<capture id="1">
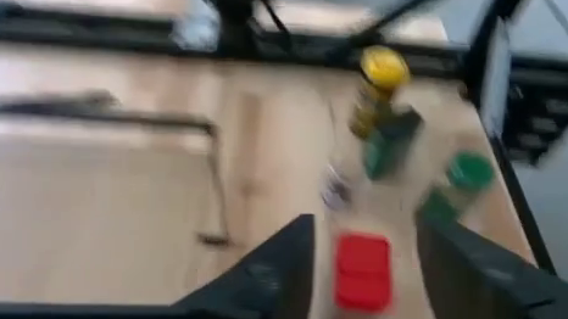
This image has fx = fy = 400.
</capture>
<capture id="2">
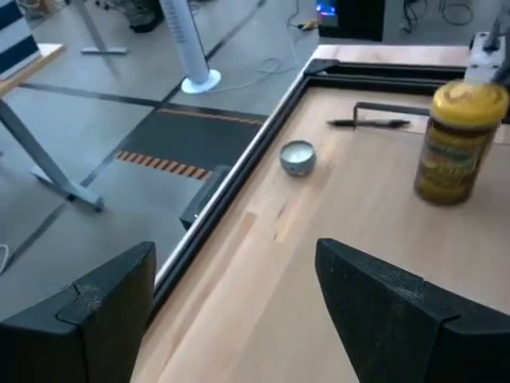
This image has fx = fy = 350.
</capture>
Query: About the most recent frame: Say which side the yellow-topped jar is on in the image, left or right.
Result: Right
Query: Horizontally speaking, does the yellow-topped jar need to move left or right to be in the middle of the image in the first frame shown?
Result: Left
